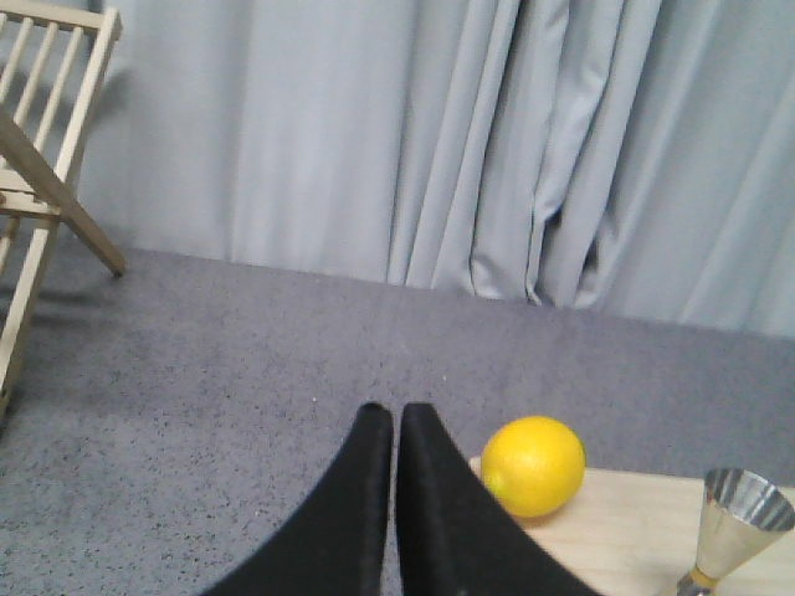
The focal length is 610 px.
To get the tool pointing straight at the wooden board located at <625, 534>, which way do I go and by how much? Answer in a sentence. The in-plane displacement between the gripper axis and the wooden board located at <625, 534> amounts to 171 millimeters right and 267 millimeters down.
How far into the scene is the lemon located at <534, 458>, counting from the camera? Answer in a sentence. The lemon located at <534, 458> sits 424 millimeters from the camera.
Fingertips to the jigger located at <747, 514>, what's the distance? Answer in a sentence. Distance from the claw tips to the jigger located at <747, 514> is estimated at 327 millimeters.
For alignment with the lemon located at <534, 458>, is a rightward move of the end effector required? yes
Distance from the jaw tips to the wooden board located at <625, 534> along the approach axis? Answer in a sentence. The wooden board located at <625, 534> lies ahead of the gripper tips, along the gripper axis, by 258 millimeters.
vertical offset of the lemon located at <534, 458> from the tool axis in the gripper's frame? Answer in a sentence. The TCP, moving up or down in the tool frame to center on the lemon located at <534, 458>, needs to go 197 millimeters down.
